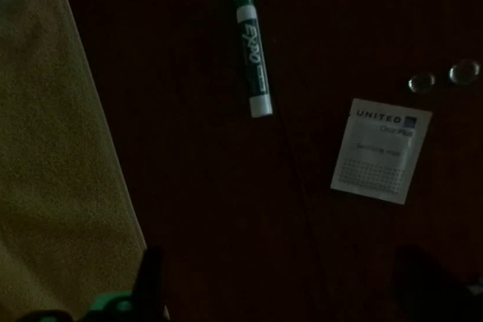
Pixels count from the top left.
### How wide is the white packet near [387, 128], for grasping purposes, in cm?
6.3 cm

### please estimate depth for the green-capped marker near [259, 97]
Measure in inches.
14.9 in

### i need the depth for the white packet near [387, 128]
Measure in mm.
366 mm

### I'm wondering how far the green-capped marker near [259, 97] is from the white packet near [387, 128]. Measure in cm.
11.1 cm

